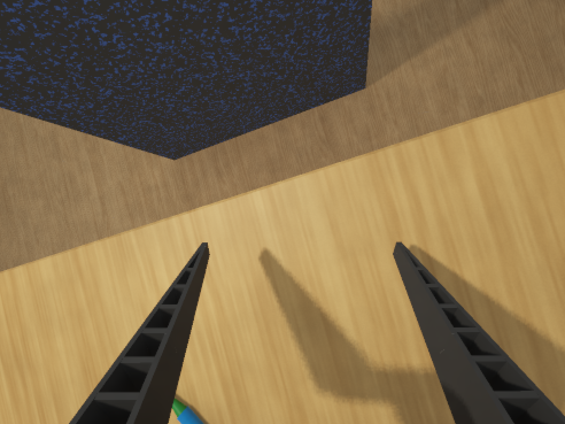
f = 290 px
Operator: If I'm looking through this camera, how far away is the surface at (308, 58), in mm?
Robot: It's roughly 686 mm from the lens.
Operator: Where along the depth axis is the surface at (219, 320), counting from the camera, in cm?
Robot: 20.2 cm from the camera.
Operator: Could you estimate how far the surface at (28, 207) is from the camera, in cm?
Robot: 128.4 cm from the camera.
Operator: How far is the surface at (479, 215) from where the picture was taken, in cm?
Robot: 16.3 cm, roughly.
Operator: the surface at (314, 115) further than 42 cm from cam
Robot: Yes
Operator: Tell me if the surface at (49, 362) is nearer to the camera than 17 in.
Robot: Yes
